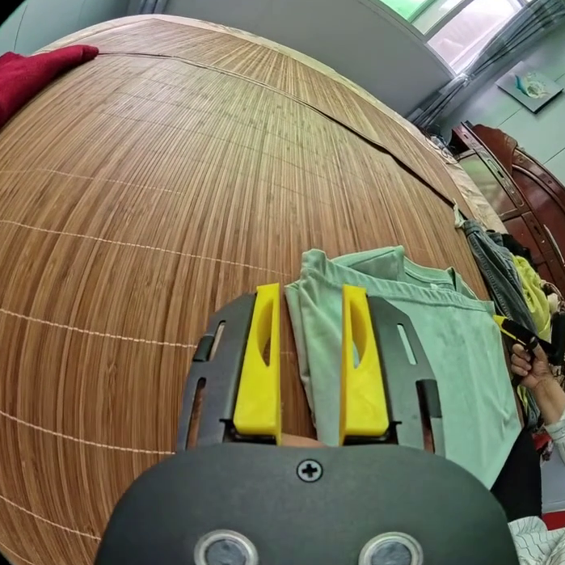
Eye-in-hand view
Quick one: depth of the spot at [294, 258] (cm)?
24.2 cm

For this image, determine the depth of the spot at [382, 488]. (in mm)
36 mm

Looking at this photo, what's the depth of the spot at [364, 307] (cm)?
10.1 cm

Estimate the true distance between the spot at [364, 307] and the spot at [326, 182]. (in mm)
295 mm

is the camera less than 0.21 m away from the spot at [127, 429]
yes

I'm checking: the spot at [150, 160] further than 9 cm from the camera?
yes

